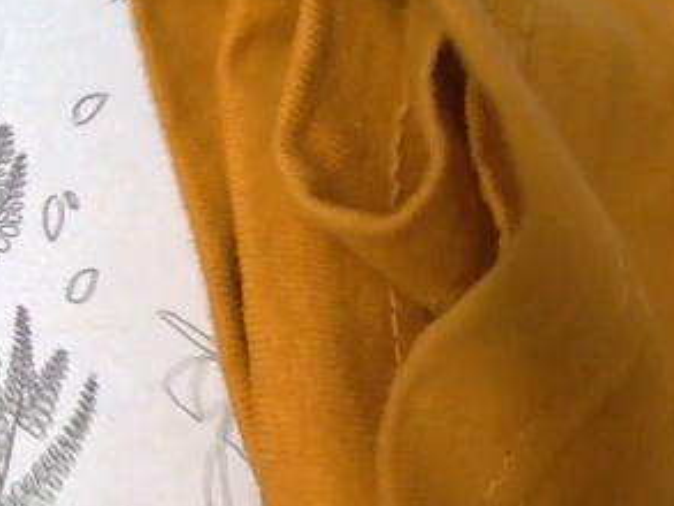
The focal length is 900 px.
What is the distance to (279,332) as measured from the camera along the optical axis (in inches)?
2.87

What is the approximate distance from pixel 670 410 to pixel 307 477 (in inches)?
2.42

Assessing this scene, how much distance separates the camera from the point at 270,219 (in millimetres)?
75

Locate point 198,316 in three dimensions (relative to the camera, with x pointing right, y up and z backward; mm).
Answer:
(-19, -9, -131)

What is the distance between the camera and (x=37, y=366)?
0.425 ft

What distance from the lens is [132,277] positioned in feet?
0.428

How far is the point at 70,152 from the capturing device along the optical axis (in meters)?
0.131

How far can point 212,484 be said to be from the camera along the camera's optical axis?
0.427 ft

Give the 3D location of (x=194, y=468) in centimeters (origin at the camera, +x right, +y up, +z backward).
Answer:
(-2.0, -3.1, -13.0)

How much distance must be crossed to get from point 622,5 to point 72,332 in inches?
3.48

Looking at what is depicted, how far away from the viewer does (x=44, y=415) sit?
5.10 inches

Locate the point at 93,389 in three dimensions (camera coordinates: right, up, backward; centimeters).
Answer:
(-3.4, -1.9, -13.0)

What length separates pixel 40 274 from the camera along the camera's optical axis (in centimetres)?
13.0

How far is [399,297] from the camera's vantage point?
0.249ft
